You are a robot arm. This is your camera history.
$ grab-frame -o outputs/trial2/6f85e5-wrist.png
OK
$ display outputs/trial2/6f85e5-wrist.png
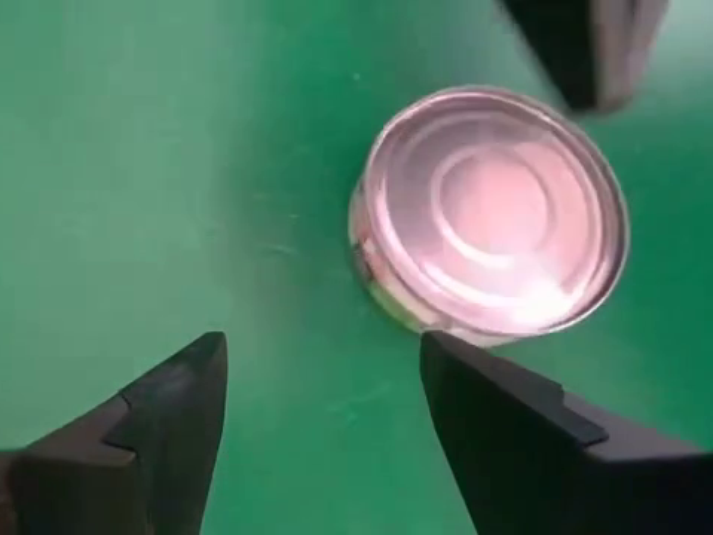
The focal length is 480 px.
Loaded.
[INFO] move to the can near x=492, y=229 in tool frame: Right: 5.4 cm; up: 1.4 cm; forward: 5.1 cm.
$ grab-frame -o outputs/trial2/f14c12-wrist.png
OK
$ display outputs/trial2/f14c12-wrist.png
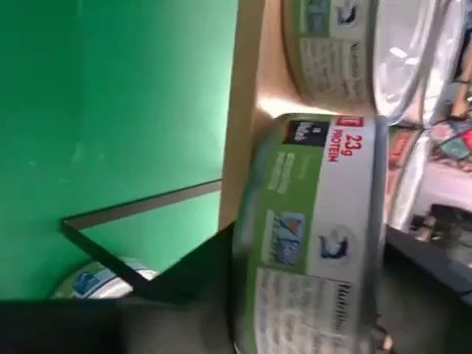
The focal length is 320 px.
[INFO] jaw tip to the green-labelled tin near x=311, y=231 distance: 3.1 cm.
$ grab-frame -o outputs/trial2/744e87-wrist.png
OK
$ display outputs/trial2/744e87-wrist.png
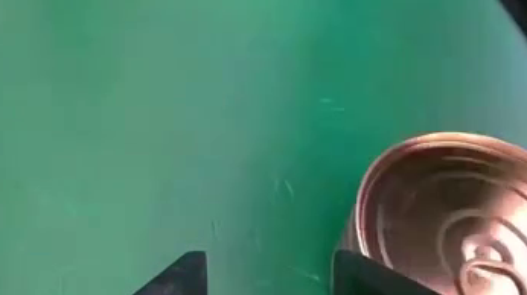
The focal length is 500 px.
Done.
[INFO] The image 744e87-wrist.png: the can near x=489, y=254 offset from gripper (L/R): Right: 7.3 cm.
